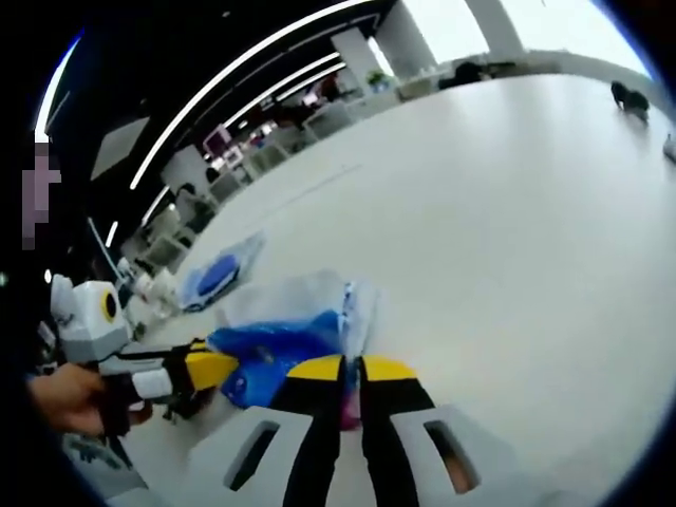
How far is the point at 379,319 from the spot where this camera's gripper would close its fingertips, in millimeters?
29

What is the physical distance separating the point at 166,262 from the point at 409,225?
2.383 m

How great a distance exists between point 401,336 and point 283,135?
2.352 m

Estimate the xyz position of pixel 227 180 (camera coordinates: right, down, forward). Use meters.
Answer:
(-1.532, -0.977, 2.424)

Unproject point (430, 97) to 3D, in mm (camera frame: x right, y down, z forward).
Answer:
(317, -618, 664)

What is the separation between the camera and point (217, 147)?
2.736m

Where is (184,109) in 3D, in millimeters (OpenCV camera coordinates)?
(-2960, -2667, 2531)

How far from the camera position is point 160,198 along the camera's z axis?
381.9cm

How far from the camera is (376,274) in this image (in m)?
0.185

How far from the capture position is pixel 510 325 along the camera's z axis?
0.331 ft

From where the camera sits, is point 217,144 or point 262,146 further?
point 217,144

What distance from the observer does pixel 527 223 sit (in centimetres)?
13.7

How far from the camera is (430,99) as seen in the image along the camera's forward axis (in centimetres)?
63.3

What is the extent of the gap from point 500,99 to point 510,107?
10.3 centimetres

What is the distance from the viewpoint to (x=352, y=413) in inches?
4.18

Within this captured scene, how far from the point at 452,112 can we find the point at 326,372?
22.88 inches

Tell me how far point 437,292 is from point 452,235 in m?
0.057

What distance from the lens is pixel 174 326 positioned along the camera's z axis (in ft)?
1.082

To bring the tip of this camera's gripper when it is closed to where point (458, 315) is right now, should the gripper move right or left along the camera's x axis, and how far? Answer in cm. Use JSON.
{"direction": "right", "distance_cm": 5.8}

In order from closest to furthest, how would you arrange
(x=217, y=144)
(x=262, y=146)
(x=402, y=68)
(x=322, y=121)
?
(x=322, y=121) → (x=262, y=146) → (x=217, y=144) → (x=402, y=68)

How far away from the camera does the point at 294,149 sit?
211.2 centimetres

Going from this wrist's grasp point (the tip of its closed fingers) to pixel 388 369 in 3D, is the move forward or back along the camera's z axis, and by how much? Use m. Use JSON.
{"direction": "back", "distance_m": 0.039}

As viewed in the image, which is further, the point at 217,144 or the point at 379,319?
the point at 217,144

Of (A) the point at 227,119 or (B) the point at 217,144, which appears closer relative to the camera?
(B) the point at 217,144

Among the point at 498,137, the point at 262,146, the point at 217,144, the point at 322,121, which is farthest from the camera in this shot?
the point at 217,144

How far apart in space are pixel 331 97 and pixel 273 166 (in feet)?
11.881

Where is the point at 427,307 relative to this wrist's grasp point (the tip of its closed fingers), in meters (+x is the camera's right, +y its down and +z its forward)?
(0.041, -0.022, 0.013)
